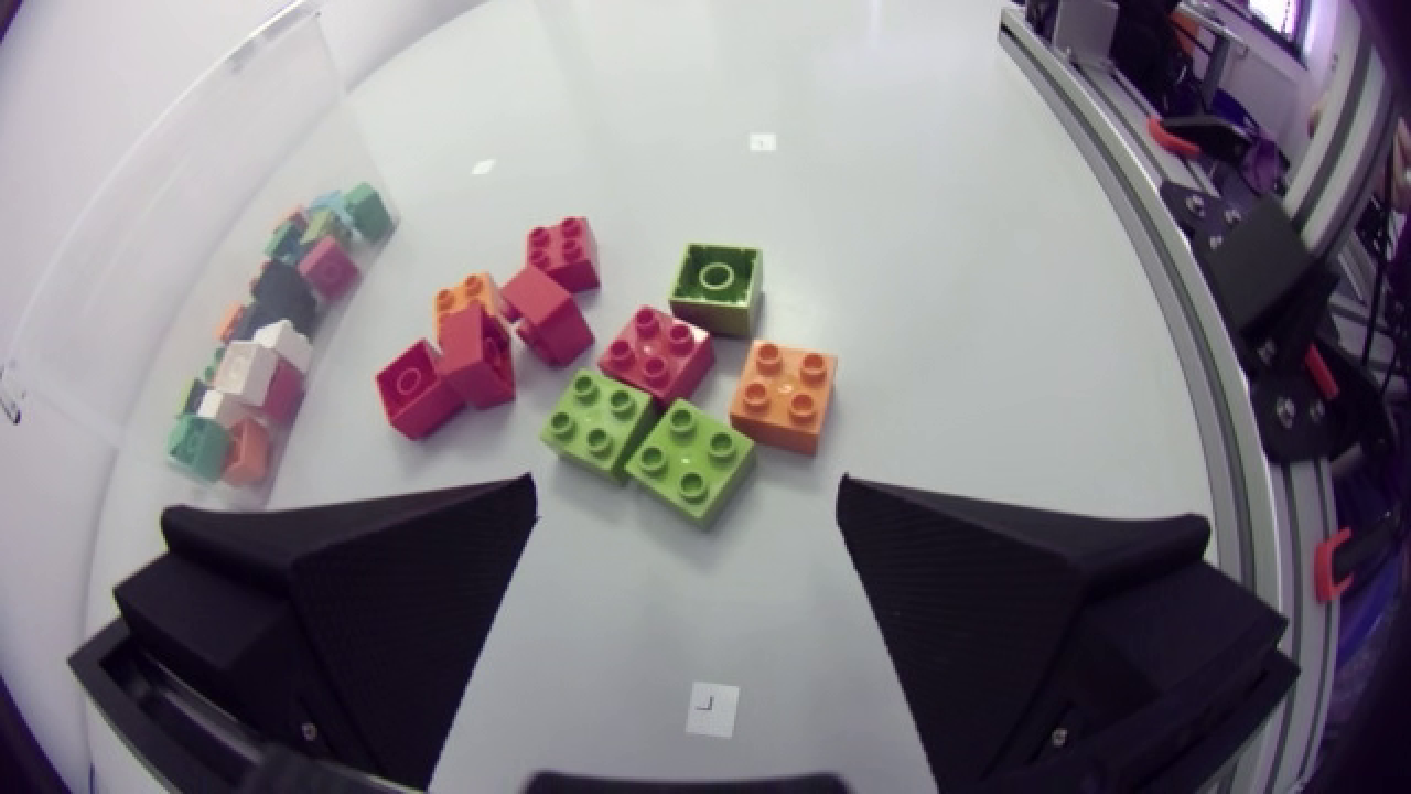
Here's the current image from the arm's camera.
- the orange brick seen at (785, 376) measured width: 3.1 centimeters.
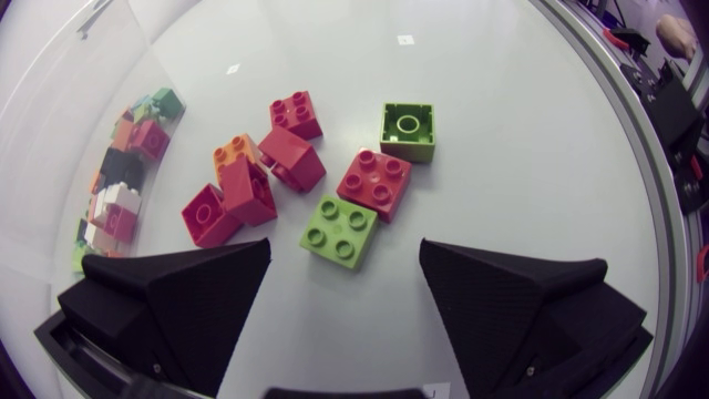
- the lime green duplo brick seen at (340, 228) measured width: 3.3 centimeters.
